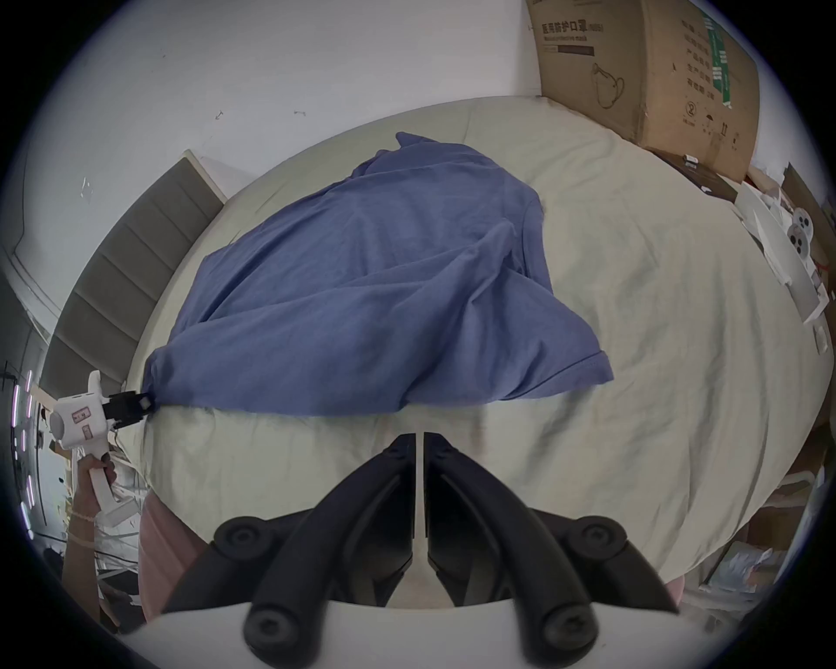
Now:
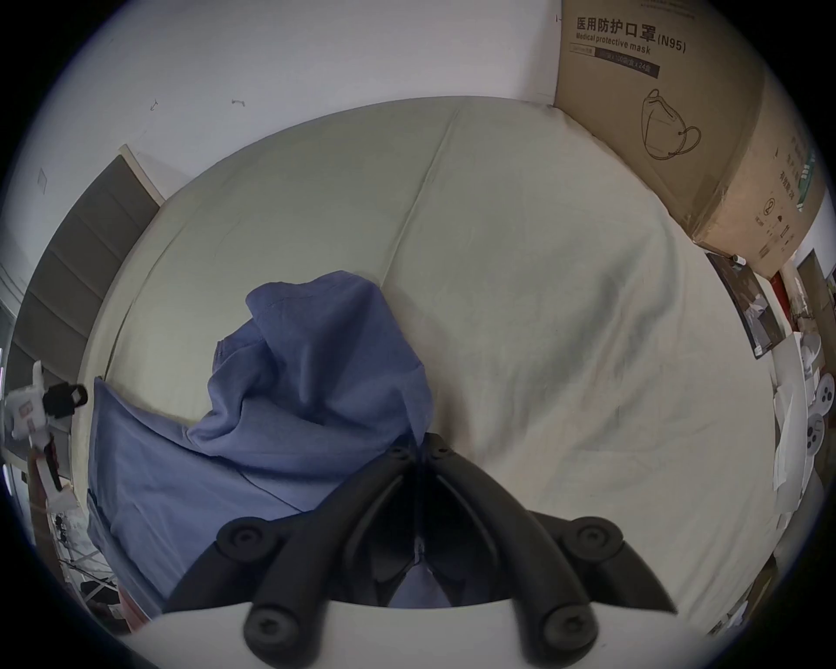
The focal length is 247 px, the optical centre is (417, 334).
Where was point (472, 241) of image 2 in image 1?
[495, 147]
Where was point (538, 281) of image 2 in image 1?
[529, 153]
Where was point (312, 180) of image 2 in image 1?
[394, 143]
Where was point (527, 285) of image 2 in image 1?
[524, 154]
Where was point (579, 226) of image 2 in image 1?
[549, 139]
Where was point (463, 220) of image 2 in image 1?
[489, 142]
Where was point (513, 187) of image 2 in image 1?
[513, 131]
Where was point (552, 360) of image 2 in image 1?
[541, 168]
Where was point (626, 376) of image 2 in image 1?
[582, 172]
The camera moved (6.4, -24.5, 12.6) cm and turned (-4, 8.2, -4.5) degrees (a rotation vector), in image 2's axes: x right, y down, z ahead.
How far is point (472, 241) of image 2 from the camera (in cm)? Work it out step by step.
In image 1: (495, 147)
Lens distortion: too large to triangulate
Depth: about 18.3 cm
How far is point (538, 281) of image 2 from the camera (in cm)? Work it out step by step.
In image 1: (529, 153)
Lens distortion: too large to triangulate
Depth: about 16.1 cm
